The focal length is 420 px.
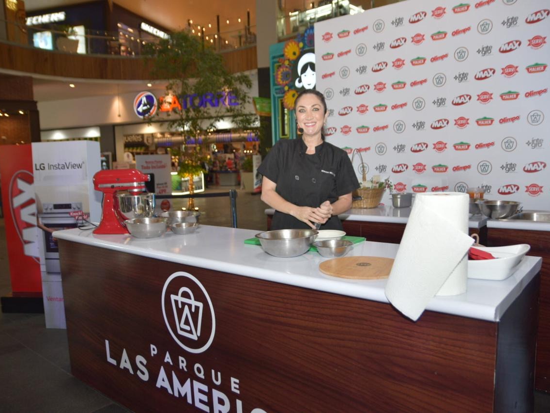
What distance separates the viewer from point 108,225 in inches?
106

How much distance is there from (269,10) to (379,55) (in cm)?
745

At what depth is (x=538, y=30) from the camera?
3672mm

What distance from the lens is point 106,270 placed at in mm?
2538

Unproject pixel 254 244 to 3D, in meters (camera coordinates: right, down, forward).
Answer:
(-0.10, 0.20, 2.22)

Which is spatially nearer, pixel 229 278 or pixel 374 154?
pixel 229 278

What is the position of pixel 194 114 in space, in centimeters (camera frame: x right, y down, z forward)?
(-208, -237, 1100)

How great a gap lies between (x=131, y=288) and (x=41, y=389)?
1166 millimetres

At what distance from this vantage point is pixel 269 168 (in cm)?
267

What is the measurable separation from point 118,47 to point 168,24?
16.7 ft

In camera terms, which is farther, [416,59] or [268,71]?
[268,71]

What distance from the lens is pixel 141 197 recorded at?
8.53ft

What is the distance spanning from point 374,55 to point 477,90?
47.1 inches

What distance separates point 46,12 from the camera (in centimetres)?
1785

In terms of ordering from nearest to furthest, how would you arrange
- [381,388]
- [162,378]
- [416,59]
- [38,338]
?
1. [381,388]
2. [162,378]
3. [38,338]
4. [416,59]

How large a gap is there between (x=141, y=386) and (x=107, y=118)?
18.2 meters

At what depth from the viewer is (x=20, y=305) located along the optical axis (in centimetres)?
436

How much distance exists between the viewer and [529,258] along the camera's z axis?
171cm

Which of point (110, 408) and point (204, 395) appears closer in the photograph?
point (204, 395)

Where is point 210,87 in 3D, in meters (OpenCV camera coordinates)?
(-1.58, -2.90, 10.42)

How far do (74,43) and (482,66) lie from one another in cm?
1383

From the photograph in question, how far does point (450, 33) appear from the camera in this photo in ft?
13.6

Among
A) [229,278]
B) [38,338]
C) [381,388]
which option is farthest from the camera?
[38,338]
